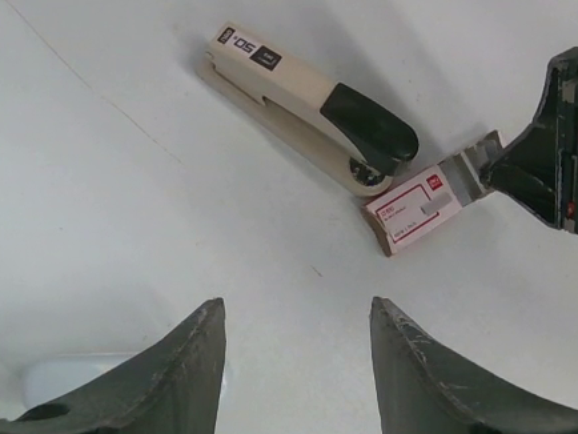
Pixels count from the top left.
> Estimate depth: the surface at 40,328. No need to be exact.
30 cm
> Can you tell me whether the surface at 389,77 or the surface at 354,124 is closer to the camera?
the surface at 354,124
> Is the surface at 353,424 nearer to the camera than the surface at 516,286, or the other way round?
the surface at 353,424
> Which one is less deep in the scene, the surface at 562,290 or the surface at 131,63?
the surface at 131,63
> Determine the distance from the surface at 40,328 to the surface at 354,124. No need to be exact.
22 cm
